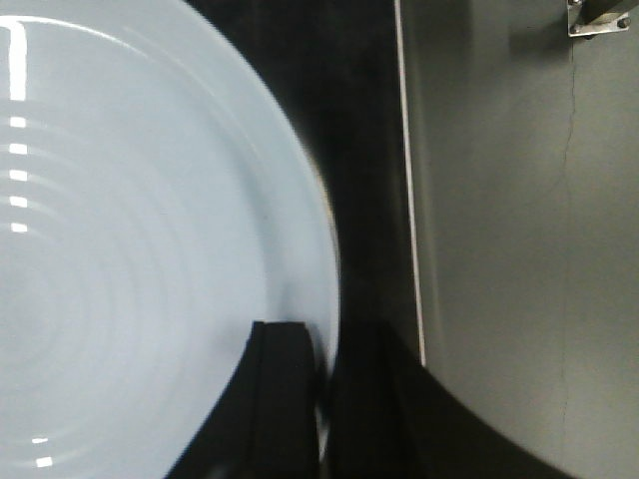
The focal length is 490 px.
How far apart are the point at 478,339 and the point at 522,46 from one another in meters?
0.541

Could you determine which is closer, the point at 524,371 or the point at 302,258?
the point at 302,258

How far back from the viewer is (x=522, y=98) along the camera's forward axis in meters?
0.903

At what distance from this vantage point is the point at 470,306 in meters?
0.928

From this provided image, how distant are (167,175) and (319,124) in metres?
0.051

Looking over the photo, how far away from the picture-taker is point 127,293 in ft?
0.452

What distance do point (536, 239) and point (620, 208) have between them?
162 mm

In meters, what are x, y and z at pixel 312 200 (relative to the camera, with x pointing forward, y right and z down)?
(0.121, -0.002, -0.005)

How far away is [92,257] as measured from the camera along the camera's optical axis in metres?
0.139

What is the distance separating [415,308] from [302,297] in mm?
53

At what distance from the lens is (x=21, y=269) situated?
0.463 feet

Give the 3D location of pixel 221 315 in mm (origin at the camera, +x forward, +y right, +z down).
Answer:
(135, -27, 26)

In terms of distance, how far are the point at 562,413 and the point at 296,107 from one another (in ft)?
3.283

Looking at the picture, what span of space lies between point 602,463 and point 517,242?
1.518ft

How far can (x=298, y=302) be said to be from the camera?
0.414 feet

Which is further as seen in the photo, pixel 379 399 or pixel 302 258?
pixel 302 258

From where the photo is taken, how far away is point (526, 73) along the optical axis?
901 mm

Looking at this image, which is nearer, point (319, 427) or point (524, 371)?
point (319, 427)

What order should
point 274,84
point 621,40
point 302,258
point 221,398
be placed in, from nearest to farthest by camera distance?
point 221,398
point 302,258
point 274,84
point 621,40

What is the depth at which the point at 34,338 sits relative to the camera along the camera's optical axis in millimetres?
142

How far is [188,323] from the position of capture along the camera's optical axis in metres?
0.136

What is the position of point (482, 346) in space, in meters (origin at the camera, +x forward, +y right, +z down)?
(0.931, 0.305, 0.234)

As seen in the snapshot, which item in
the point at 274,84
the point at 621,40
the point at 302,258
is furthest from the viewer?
the point at 621,40
